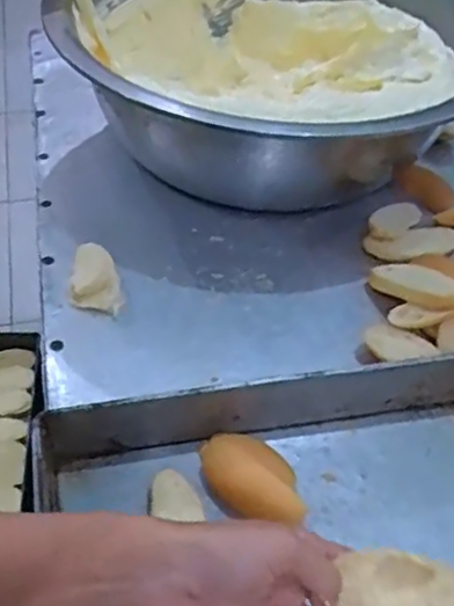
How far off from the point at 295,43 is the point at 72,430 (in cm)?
60.1

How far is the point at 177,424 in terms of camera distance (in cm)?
52.1

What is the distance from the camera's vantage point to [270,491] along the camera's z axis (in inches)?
19.96

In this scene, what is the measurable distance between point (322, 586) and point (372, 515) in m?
0.164

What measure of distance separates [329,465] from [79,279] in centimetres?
27.0

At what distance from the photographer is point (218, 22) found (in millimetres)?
930

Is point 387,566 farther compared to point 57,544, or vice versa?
point 387,566

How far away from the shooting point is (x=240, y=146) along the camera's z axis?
67.8 centimetres

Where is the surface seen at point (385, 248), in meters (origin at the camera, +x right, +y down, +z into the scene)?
(0.152, -0.053, 0.696)

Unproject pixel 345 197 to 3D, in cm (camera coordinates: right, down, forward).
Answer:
(12.2, -11.0, 74.1)

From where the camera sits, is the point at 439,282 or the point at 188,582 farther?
the point at 439,282

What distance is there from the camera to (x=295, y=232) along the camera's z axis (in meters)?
0.730

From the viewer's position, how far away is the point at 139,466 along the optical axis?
524 millimetres

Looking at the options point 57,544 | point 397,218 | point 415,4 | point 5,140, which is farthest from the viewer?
point 5,140

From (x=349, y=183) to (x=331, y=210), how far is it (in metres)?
0.034

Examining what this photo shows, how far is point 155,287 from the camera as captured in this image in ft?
2.143

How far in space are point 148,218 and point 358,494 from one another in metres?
0.341

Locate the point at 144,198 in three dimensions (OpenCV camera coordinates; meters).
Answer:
(-0.087, -0.109, 0.726)

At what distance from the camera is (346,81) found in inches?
27.47

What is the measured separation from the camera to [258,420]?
1.765ft

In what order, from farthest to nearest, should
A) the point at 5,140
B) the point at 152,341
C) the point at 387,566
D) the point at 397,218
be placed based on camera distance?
the point at 5,140 > the point at 397,218 > the point at 152,341 > the point at 387,566

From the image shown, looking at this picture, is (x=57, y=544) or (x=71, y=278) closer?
(x=57, y=544)

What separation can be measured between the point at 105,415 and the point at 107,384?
9.0 cm
